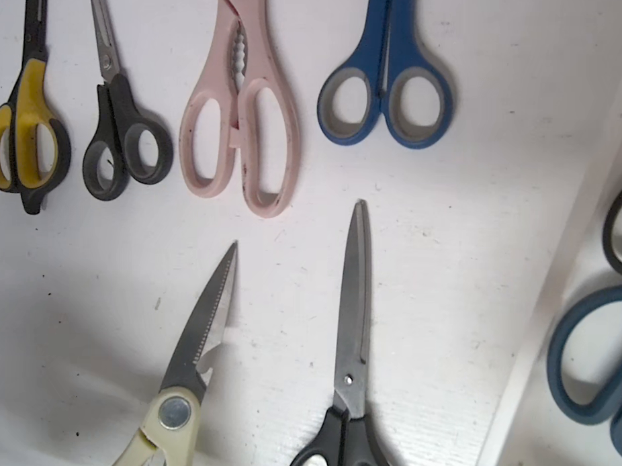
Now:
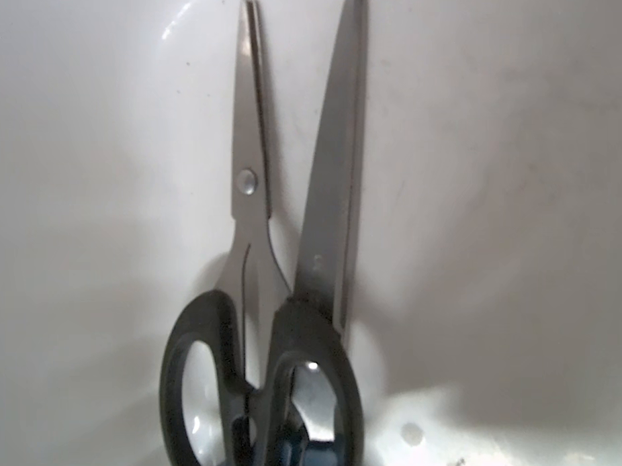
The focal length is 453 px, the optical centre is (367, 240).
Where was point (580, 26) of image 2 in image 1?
out of view
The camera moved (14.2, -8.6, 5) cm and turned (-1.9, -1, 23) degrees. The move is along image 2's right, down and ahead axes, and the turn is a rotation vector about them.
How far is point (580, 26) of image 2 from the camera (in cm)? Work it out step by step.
Match in image 1: out of view, so can't triangulate
Depth ≈ 8.4 cm
